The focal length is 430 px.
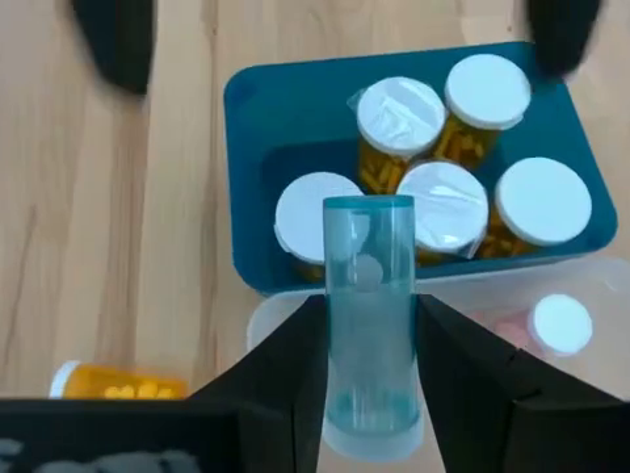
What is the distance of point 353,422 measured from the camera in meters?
0.10

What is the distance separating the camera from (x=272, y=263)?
20.6 cm

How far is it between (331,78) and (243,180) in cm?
7.8

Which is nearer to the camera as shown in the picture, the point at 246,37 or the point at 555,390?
the point at 555,390

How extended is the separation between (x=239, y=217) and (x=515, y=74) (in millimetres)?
165

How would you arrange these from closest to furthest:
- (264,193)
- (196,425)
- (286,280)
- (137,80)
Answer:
(196,425) < (137,80) < (286,280) < (264,193)

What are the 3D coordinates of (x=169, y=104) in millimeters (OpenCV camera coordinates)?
(-103, -94, 304)

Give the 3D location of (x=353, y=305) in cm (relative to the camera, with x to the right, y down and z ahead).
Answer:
(0.9, 1.6, 9.7)

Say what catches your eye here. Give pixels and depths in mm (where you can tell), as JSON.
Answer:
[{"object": "slim teal bottle", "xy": [368, 263], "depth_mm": 95}, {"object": "teal bin", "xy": [244, 105], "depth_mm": 239}, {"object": "white cap", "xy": [558, 323], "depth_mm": 185}, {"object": "clear bin", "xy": [614, 309]}]

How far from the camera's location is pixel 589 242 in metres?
0.20

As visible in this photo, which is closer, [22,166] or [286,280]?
[286,280]

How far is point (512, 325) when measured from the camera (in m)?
0.24

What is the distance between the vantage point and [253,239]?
206mm

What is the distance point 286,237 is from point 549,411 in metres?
0.15

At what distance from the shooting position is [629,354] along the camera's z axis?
24.0 cm

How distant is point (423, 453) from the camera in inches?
8.86

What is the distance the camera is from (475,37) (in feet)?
1.05

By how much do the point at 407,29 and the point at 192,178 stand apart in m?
0.20
